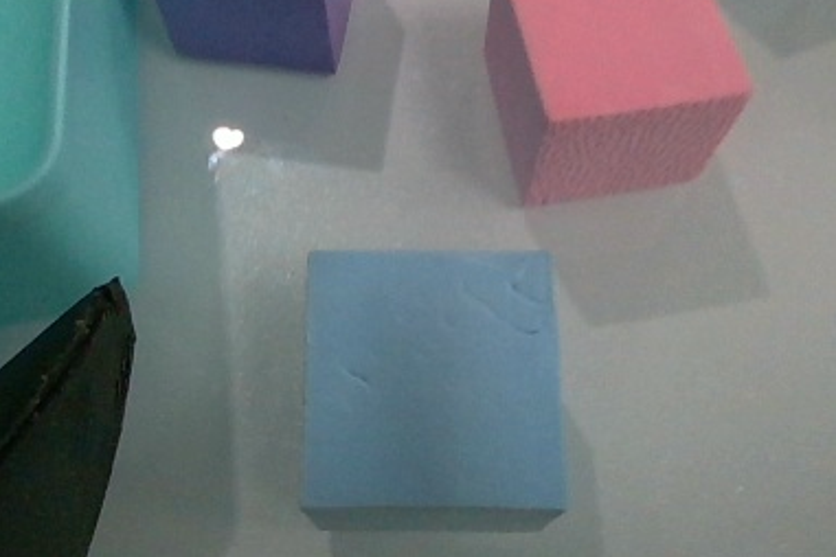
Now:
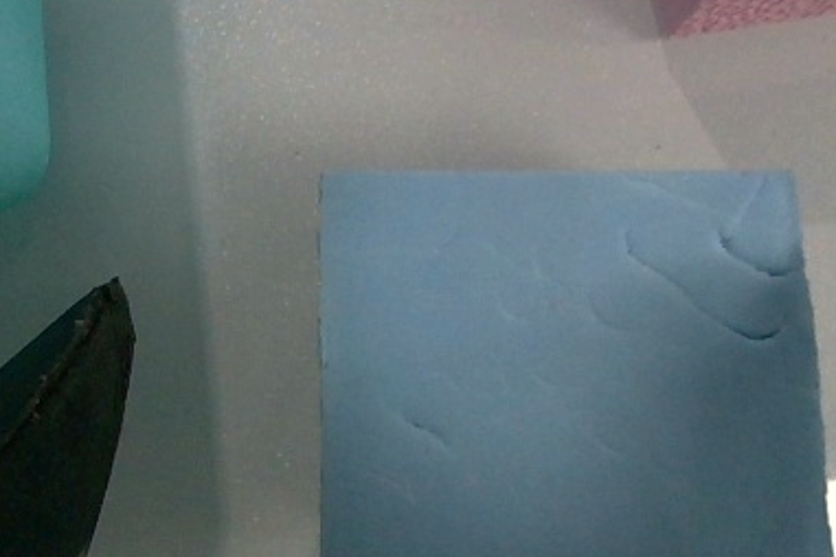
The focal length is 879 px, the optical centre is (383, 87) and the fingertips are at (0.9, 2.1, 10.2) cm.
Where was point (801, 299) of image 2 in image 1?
[552, 314]
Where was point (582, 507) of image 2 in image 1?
[438, 414]
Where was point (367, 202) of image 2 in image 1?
[332, 266]
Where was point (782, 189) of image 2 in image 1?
[543, 260]
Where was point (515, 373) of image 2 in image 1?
[404, 350]
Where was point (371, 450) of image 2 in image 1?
[331, 387]
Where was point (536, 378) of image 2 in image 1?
[415, 352]
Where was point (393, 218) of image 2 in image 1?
[346, 273]
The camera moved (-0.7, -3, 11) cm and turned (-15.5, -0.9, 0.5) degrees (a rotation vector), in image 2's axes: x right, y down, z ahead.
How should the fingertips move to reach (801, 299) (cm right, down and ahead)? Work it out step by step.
In image 1: (552, 314)
Lens distortion: small
Corrected for the turn = (552, 314) rotated by (15.5, 0.9, -0.5) degrees = (562, 70)
Disparity in x = 562 - 801 = -239 px
Pixels from centre = 562 - 383 = 179 px
Depth = (focal length * move right - pixels from centre * move ahead) / disparity = (879 * (-0.7) - 179 * 11) / (-239) = (-615.3 - 1969) / (-239) = -2584.3 / (-239) = 10.8 cm
Right of the camera = (x - centre x) * depth / focal length = (801 - 383) * 10.8 / 879 = 5.1 cm
Down from the camera = (y - centre y) * depth / focal length = (299 - 87) * 10.8 / 879 = 2.6 cm
From the fingertips = (right, down, depth) - fingertips = (5.1, 2.6, 10.8) - (0.9, 2.1, 10.2) = (4.2, 0.5, 0.6) cm
Would the fingertips close on that exact spot? maybe
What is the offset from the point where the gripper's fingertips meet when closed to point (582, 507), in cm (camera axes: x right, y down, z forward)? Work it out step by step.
In image 1: (438, 414)
Lens distortion: small
Corrected for the turn = (438, 414) rotated by (15.5, 0.9, -0.5) degrees = (450, 162)
Disparity in y = 162 - 507 = -345 px
Pixels from centre = 162 - 87 = 75 px
Depth = (focal length * move down - pixels from centre * move ahead) / disparity = (879 * (-3) - 75 * 11) / (-345) = (-2637 - 825) / (-345) = -3462 / (-345) = 10.0 cm
Right of the camera = (x - centre x) * depth / focal length = (582 - 383) * 10.0 / 879 = 2.3 cm
Down from the camera = (y - centre y) * depth / focal length = (507 - 87) * 10.0 / 879 = 4.8 cm
From the fingertips = (right, down, depth) - fingertips = (2.3, 4.8, 10.0) - (0.9, 2.1, 10.2) = (1.4, 2.7, -0.2) cm
Would the fingertips close on that exact spot? no
